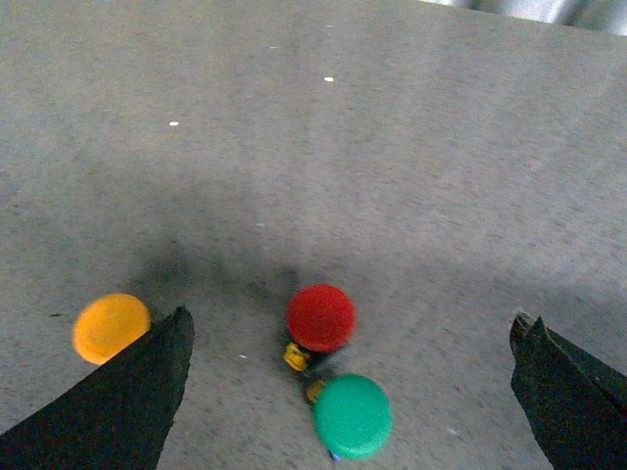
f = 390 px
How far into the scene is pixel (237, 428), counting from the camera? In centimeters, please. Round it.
Around 23cm.
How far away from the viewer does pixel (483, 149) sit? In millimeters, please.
369mm.
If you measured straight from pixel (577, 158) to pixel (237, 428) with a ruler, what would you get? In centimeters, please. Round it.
Roughly 38cm in a straight line.
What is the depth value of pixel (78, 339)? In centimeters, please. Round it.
The depth is 21cm.
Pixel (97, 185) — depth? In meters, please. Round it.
I'd estimate 0.33m.
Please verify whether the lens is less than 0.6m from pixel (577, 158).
yep
